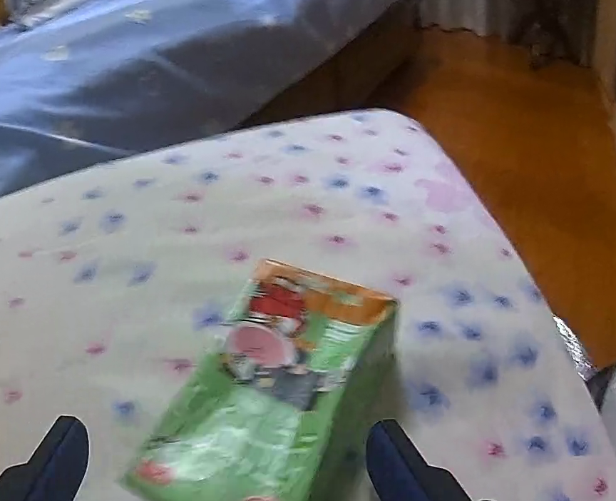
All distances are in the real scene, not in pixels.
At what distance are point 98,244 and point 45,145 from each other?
28.8cm

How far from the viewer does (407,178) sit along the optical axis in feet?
0.759

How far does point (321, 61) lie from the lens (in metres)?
0.926

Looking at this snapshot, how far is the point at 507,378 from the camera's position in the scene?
14.2cm

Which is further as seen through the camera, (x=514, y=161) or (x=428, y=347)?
(x=514, y=161)

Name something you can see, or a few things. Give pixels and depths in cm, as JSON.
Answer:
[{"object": "green carton", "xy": [273, 422], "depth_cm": 10.7}]

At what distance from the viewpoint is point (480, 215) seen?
0.206 meters

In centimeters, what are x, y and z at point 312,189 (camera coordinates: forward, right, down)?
(23.1, 0.3, -3.2)

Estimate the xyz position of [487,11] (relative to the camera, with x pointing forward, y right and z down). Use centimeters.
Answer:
(195.6, 100.1, -126.7)

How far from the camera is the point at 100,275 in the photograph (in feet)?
0.660

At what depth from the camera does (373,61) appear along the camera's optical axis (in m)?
1.255

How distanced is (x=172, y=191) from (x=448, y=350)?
0.567 feet

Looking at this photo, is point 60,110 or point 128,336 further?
point 60,110

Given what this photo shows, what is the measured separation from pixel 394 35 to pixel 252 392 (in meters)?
1.528

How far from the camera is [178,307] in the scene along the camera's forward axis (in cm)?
18.0

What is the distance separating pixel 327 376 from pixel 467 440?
5.6 cm

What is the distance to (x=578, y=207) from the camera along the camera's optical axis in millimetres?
975

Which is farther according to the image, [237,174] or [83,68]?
[83,68]
